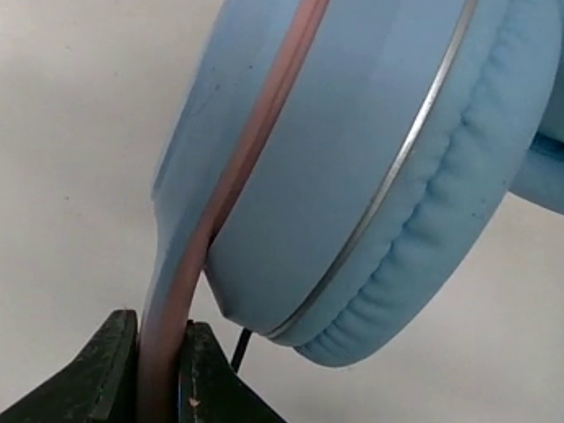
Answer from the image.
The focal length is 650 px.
Give me the range from the camera to the blue ear cup at (366, 107). Report lengths in centimeters. A rough figure will do.

Looks like 10 centimetres.

Give me the range from the camera to the point at (43, 291). Report lengths in centimeters. A rough figure will do.

Looks like 31 centimetres.

Give me the range from the camera to the point at (550, 410). Report lengths in centimeters. A rough figure will do.

Looks like 49 centimetres.

Give me the range from the camera to the point at (248, 186). Report lengths in centimeters. A rough figure will do.

Looks like 11 centimetres.

Give me the range from the camera to the thin pink headband at (172, 272). Report lengths in centimeters. A rough figure will do.

Looks like 12 centimetres.

Give me the range from the camera to the point at (156, 112). Report lengths in centimeters. A rough figure will do.

Looks like 33 centimetres.

How far is the point at (12, 133) from where the picture was taken, in centimeters? A rough figure will do.

Close to 29 centimetres.

Quick one: depth of the point at (112, 20), in centimeters? A rough figure will do.

I'd say 31 centimetres.

